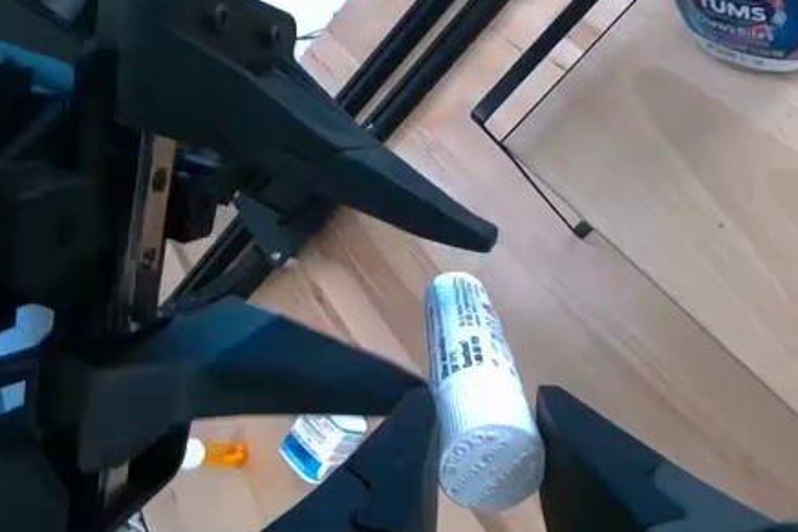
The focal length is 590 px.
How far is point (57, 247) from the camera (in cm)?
12.7
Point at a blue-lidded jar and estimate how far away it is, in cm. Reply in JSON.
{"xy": [769, 26], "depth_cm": 23.3}
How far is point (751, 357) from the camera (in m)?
0.243
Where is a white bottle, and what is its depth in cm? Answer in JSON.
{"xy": [491, 441], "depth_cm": 9.1}
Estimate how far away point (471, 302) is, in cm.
13.5
